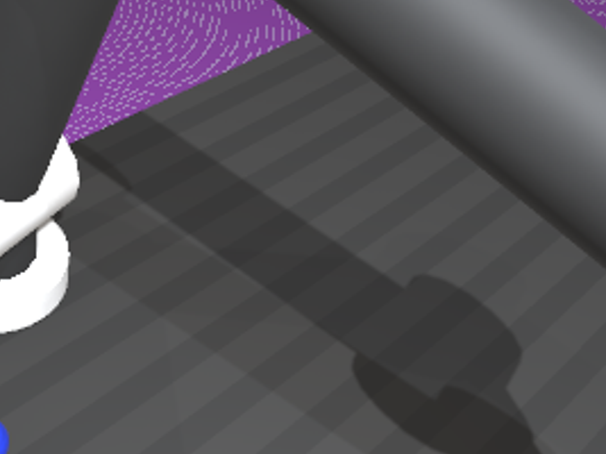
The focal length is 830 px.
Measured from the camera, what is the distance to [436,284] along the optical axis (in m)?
0.736

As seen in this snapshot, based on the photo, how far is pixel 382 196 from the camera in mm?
800

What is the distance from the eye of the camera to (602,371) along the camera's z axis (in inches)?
27.95

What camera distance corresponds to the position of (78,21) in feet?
1.330
